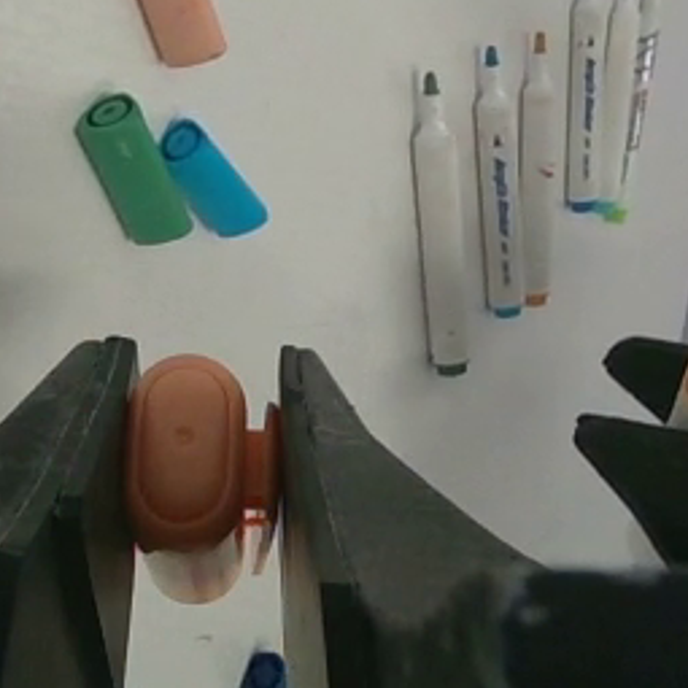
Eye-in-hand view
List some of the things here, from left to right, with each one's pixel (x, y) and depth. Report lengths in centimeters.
1. green marker cap: [114, 133]; 19.3 cm
2. blue marker cap: [211, 187]; 22.0 cm

